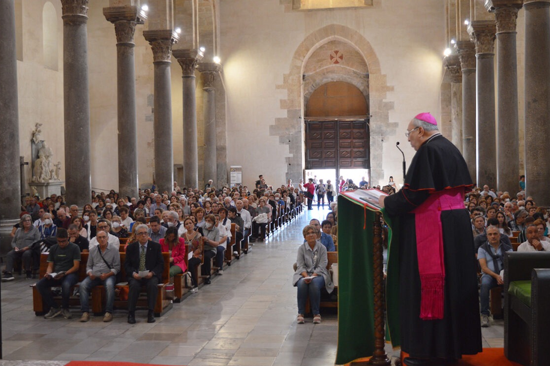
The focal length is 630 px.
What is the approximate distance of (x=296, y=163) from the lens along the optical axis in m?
30.7

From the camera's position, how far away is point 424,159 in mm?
4376

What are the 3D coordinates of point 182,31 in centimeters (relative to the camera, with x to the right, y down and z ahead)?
(-370, -604, 2510)

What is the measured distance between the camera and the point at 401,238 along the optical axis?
4560 millimetres

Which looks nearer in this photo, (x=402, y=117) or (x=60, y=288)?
(x=60, y=288)

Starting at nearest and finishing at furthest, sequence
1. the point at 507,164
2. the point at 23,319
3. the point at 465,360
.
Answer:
the point at 465,360, the point at 23,319, the point at 507,164

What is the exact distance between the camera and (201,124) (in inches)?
1227

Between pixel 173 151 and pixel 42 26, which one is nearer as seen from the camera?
pixel 42 26

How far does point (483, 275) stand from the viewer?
315 inches

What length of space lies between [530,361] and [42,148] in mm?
22064

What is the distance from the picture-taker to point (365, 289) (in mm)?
5048

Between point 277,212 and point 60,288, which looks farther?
point 277,212

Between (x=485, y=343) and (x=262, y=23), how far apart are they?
2571 centimetres

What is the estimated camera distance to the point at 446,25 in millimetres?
28698

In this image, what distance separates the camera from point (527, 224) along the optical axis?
906 cm

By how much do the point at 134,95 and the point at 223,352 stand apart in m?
13.0

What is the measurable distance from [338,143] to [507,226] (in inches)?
869

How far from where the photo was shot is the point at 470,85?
23920 millimetres

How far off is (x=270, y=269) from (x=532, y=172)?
20.8ft

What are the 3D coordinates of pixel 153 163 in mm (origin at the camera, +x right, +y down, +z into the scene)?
(-5812, -951, 30034)

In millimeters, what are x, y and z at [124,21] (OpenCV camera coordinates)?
(-4295, -4589, 17910)

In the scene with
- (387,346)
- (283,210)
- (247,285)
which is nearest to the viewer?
(387,346)

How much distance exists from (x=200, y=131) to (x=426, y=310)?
90.3 feet
